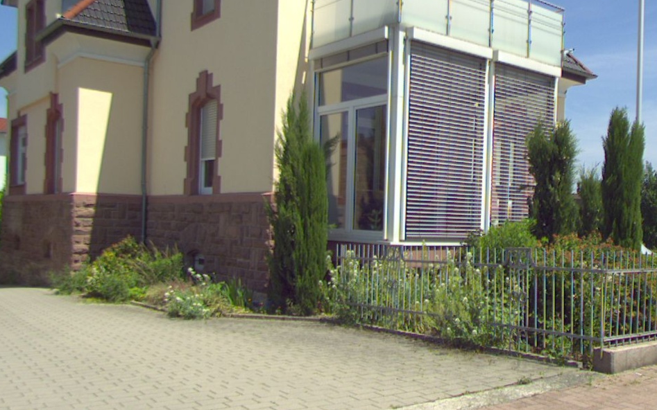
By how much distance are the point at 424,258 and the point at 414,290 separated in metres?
0.56

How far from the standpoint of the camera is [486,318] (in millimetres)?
7755

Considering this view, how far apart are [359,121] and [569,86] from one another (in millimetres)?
9510

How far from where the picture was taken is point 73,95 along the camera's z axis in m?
17.6

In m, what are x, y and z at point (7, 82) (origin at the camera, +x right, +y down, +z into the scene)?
(-10.15, -3.76, 23.40)

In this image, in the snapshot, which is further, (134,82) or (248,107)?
(134,82)

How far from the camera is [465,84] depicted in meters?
14.6

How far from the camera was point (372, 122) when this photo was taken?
569 inches

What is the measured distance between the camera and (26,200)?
21.1m

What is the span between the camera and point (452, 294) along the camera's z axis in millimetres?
8090

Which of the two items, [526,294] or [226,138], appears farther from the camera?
[226,138]

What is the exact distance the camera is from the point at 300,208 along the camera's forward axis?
11.1 meters

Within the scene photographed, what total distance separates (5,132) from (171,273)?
1281 cm

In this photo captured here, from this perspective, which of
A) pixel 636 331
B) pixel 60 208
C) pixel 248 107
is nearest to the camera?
pixel 636 331

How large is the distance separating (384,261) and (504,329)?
268 centimetres

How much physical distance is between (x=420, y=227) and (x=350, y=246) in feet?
5.45

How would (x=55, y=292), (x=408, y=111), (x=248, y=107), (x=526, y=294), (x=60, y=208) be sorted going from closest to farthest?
(x=526, y=294)
(x=408, y=111)
(x=248, y=107)
(x=55, y=292)
(x=60, y=208)

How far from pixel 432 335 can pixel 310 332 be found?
1693 millimetres

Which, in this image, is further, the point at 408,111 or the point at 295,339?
the point at 408,111

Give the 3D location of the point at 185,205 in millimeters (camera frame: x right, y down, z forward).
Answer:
(-3186, 11, 15985)

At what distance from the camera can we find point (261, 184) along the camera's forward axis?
1329 cm

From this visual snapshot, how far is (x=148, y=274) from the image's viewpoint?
1408 centimetres

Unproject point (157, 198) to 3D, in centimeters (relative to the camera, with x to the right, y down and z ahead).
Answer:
(-413, -14, 1743)
